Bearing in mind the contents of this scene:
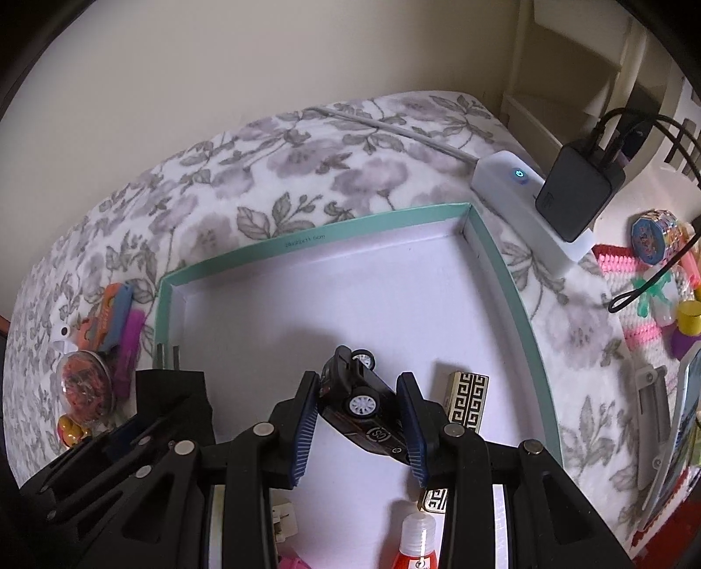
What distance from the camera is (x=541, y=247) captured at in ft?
0.545

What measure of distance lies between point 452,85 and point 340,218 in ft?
1.055

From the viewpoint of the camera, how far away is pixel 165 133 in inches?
10.35

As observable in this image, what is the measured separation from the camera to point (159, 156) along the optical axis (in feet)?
0.949

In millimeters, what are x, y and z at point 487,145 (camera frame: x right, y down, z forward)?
(145, -178, 230)

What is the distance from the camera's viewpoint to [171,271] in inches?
8.00

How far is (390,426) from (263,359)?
0.314ft

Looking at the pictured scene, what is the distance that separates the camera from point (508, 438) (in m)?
0.130

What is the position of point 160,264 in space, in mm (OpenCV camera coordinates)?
(-188, -42, 208)

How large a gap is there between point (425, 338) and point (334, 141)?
0.220 metres

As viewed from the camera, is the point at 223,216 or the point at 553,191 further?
the point at 223,216

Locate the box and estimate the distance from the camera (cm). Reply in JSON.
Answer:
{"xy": [505, 280], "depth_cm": 14.3}

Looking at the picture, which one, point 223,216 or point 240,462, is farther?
point 223,216

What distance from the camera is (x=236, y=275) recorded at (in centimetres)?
18.1

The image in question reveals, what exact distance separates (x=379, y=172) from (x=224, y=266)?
0.503 feet

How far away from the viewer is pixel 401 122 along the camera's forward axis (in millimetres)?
252

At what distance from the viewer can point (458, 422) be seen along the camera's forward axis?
12.4 cm

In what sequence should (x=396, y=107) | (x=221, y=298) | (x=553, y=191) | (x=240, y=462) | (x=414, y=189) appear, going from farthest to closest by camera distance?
1. (x=396, y=107)
2. (x=414, y=189)
3. (x=221, y=298)
4. (x=553, y=191)
5. (x=240, y=462)

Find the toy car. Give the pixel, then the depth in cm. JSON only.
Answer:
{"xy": [359, 402], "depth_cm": 9.7}
